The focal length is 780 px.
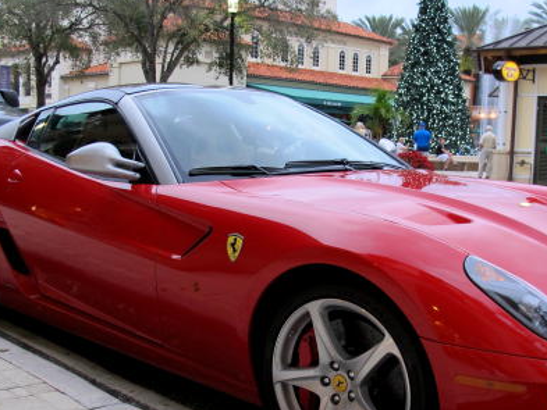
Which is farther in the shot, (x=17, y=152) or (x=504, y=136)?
(x=504, y=136)

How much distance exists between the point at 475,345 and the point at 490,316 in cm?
10

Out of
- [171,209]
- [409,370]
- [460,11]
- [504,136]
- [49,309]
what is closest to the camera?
[409,370]

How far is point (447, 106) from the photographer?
122 ft

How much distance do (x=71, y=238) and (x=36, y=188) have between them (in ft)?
1.54

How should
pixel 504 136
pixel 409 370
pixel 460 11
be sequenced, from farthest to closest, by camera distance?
pixel 460 11
pixel 504 136
pixel 409 370

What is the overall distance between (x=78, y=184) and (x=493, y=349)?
7.32 ft

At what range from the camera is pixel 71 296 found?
12.3ft

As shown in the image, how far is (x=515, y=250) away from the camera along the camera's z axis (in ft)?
8.31

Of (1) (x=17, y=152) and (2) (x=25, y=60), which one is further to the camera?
(2) (x=25, y=60)

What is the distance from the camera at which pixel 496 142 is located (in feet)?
72.5

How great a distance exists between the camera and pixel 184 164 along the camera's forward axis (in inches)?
134

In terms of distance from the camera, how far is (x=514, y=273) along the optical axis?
2.38m

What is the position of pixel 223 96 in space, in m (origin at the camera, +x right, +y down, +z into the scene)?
(-0.25, -0.54, 4.00)

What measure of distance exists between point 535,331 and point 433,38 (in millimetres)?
36646

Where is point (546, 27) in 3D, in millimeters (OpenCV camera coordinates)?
(7897, -5168, 22451)

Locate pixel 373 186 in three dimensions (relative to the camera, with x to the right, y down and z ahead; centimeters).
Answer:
(40, -7, 313)

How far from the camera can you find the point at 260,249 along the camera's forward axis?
276cm

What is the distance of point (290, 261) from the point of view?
2.64 metres

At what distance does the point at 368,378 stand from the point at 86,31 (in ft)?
111

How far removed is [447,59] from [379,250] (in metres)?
36.2

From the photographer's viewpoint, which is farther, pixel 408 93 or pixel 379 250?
pixel 408 93

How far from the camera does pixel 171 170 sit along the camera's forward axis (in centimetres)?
336
